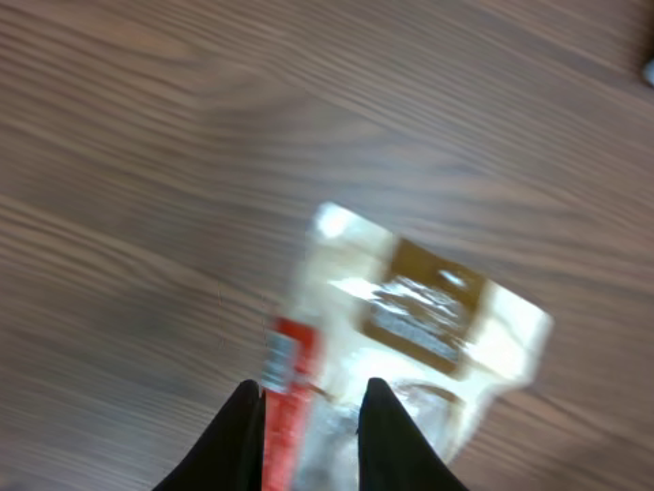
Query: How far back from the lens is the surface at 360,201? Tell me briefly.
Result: The surface at 360,201 lies at roughly 10.9 inches from the camera.
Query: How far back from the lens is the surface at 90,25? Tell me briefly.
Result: The surface at 90,25 lies at roughly 9.8 inches from the camera.
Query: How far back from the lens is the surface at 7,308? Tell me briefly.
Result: The surface at 7,308 lies at roughly 10.0 inches from the camera.
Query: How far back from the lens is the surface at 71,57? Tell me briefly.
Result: The surface at 71,57 lies at roughly 9.8 inches from the camera.
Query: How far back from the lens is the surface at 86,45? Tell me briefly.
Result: The surface at 86,45 lies at roughly 9.8 inches from the camera.
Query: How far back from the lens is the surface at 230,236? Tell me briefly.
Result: The surface at 230,236 lies at roughly 10.5 inches from the camera.
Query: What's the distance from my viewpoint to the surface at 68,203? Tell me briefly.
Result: Relative to the camera, the surface at 68,203 sits at a depth of 10.0 inches.
